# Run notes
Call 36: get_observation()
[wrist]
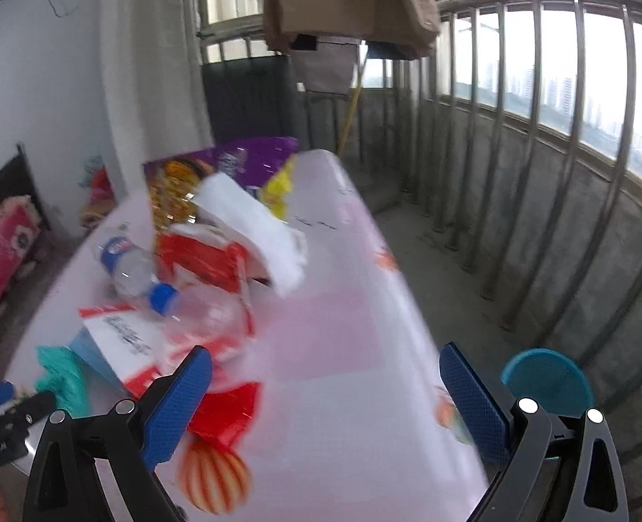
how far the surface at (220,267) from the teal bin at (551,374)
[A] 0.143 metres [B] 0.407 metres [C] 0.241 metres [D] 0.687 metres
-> D
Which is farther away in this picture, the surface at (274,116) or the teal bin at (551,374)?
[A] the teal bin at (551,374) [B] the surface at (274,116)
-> B
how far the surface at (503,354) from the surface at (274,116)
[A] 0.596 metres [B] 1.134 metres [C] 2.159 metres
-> B
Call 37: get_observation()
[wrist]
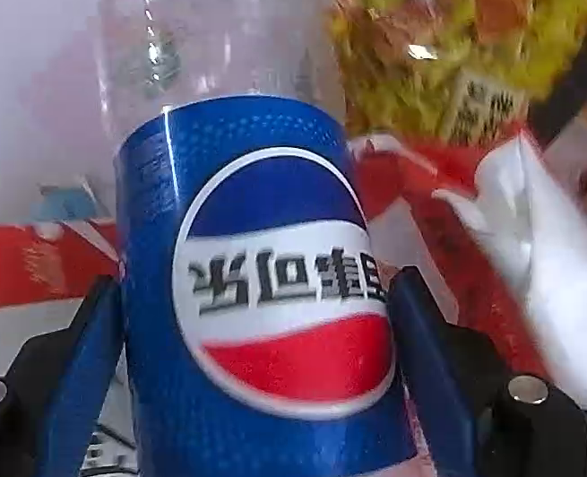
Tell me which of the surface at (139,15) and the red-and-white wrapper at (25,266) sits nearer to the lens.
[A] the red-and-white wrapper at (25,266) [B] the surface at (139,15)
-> B
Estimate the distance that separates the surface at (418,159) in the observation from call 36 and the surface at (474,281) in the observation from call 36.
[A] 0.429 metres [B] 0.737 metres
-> B
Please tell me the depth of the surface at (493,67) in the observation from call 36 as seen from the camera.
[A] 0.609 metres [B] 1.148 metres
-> A
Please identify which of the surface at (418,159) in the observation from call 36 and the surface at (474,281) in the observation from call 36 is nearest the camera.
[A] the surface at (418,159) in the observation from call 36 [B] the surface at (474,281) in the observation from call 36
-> B
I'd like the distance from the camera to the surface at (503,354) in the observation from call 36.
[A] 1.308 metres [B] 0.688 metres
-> B
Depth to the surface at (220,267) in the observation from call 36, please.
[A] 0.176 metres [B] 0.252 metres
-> B
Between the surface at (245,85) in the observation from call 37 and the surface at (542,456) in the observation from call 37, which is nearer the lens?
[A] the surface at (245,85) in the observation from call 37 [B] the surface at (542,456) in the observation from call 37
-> B
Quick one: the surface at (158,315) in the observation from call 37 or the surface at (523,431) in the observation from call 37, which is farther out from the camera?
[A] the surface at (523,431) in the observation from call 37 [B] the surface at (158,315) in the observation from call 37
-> B
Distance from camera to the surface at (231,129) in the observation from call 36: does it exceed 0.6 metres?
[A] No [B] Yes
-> B
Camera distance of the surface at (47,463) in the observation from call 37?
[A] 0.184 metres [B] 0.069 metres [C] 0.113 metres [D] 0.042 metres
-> B
